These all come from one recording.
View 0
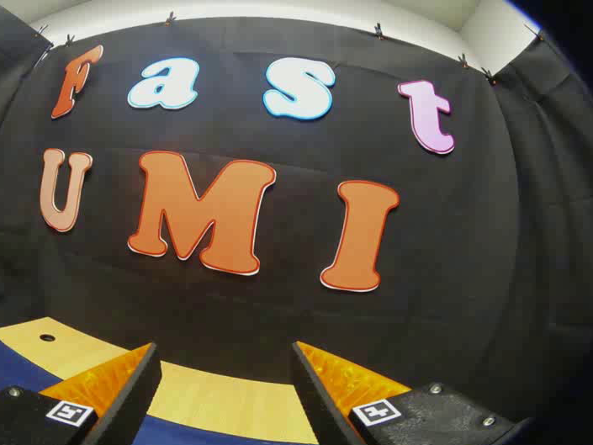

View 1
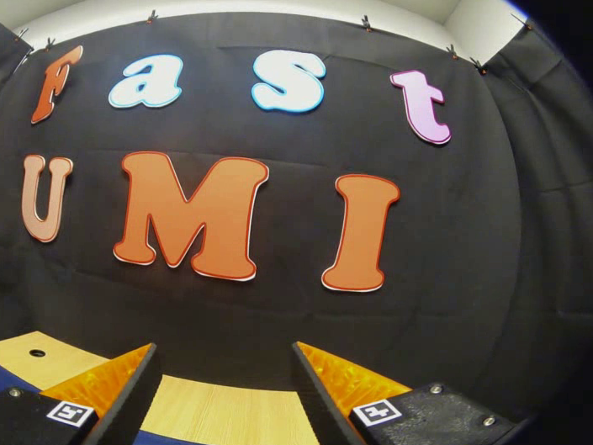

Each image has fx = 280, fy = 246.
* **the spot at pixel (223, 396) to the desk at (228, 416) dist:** 105 millimeters
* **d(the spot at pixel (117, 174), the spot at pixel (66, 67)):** 649 millimeters
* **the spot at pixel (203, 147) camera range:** 630 millimeters
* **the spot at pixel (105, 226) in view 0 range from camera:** 656 millimeters
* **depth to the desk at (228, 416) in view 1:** 489 millimeters
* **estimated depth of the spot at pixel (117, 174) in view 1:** 601 millimeters
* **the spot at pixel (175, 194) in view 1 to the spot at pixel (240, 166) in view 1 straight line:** 179 millimeters
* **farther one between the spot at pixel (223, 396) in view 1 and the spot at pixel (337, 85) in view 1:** the spot at pixel (337, 85) in view 1
